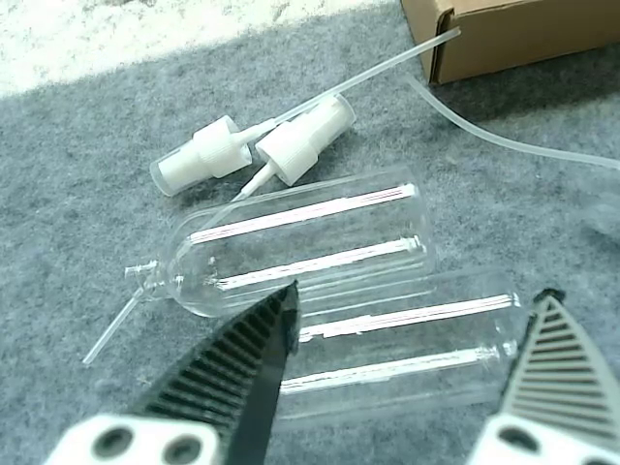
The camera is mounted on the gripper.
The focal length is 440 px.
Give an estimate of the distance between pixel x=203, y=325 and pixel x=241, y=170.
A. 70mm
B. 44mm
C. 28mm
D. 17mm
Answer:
A. 70mm
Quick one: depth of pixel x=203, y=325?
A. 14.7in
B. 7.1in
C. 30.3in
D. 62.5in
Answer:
B. 7.1in
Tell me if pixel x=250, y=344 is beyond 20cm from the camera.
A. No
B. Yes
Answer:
A. No
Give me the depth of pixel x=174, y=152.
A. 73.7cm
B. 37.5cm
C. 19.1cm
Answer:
C. 19.1cm
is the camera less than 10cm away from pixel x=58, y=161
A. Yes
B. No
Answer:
B. No
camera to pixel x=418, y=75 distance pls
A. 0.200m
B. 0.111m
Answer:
A. 0.200m
